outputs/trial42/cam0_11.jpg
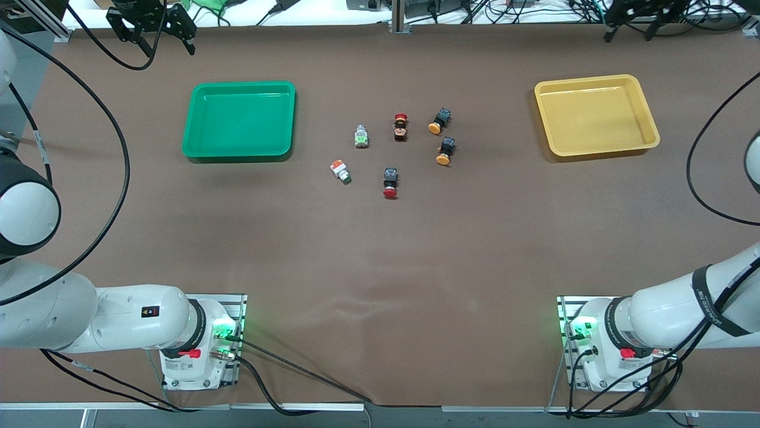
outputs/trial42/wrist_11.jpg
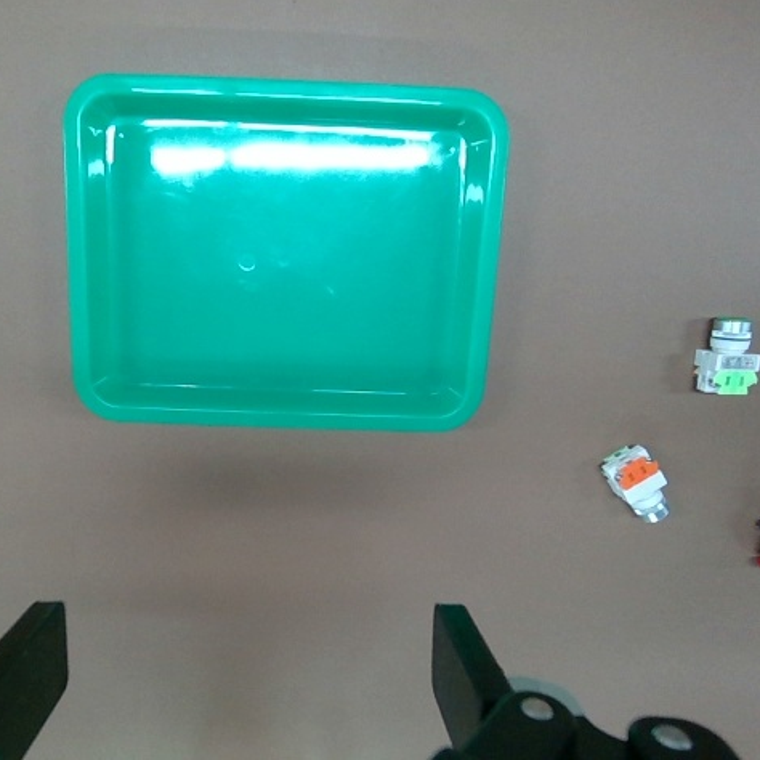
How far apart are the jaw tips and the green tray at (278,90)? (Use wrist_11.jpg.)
~39.6 centimetres
